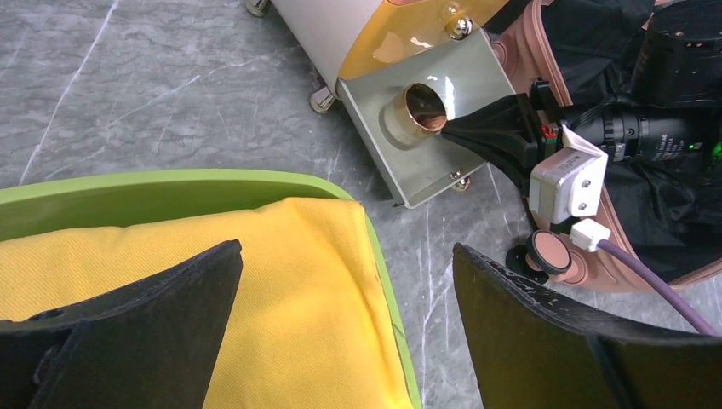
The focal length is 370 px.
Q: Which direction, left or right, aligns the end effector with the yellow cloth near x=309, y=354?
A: left
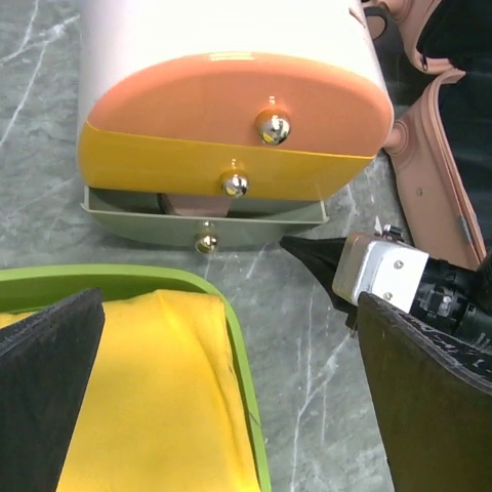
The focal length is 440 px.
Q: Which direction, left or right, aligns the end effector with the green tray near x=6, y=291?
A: left
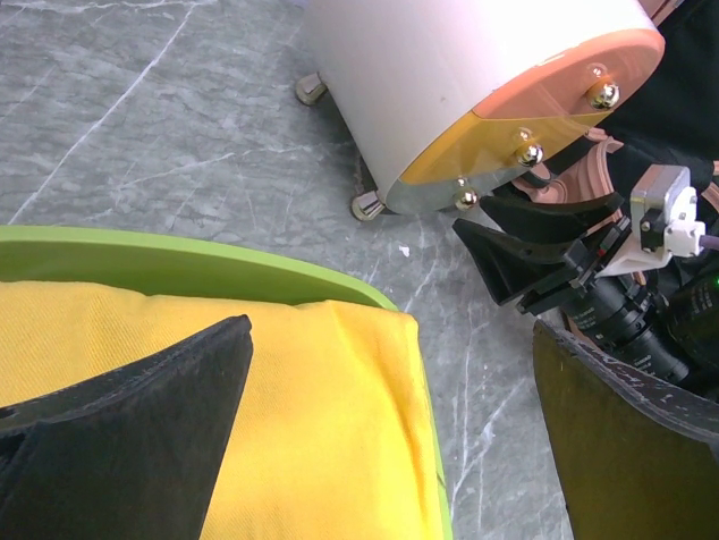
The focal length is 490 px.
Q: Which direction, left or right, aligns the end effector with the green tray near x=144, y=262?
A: left
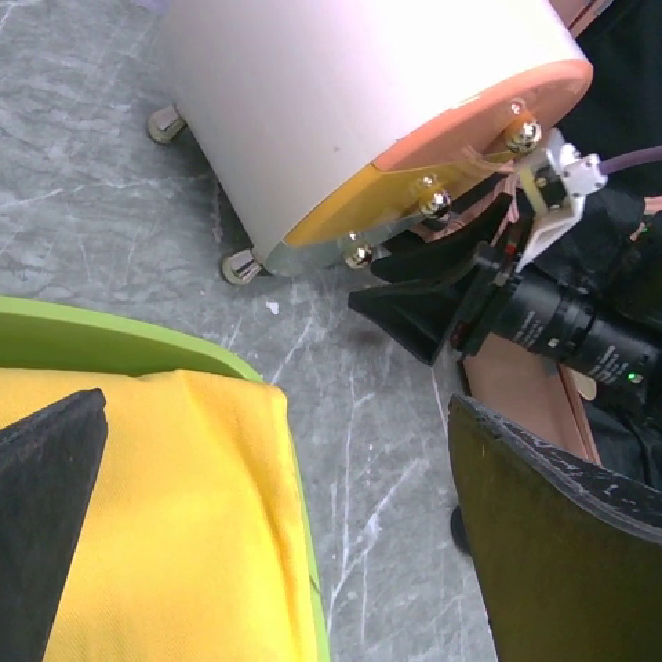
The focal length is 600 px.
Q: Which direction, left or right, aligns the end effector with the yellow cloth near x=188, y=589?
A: left
